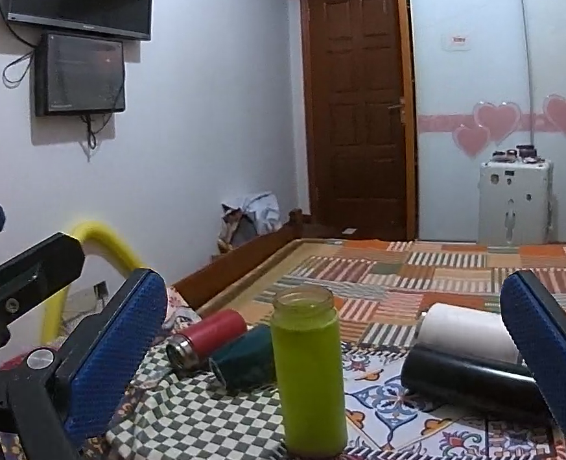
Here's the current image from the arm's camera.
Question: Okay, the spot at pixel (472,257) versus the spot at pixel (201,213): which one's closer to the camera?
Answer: I'd say the spot at pixel (472,257).

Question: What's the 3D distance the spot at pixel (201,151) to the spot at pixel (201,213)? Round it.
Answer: About 0.3 meters.

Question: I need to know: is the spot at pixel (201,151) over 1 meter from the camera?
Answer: Yes.

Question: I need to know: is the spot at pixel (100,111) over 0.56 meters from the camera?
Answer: Yes.

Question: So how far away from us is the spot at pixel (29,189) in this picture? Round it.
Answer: Maybe 1.2 meters.

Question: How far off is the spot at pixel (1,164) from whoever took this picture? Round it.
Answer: The camera is 1.1 meters from the spot at pixel (1,164).

